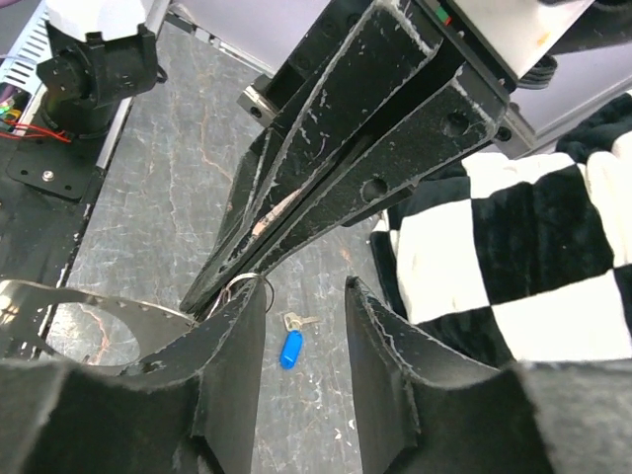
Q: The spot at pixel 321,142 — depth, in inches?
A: Approximately 5.3 in.
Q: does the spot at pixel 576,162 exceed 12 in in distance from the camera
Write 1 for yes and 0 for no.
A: 1
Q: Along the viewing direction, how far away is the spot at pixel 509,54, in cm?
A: Roughly 12.3 cm.
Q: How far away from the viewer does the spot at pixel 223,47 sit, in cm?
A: Roughly 67.8 cm.
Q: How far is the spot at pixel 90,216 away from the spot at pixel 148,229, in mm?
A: My estimate is 60 mm.
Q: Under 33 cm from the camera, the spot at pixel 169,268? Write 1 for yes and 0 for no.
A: 0
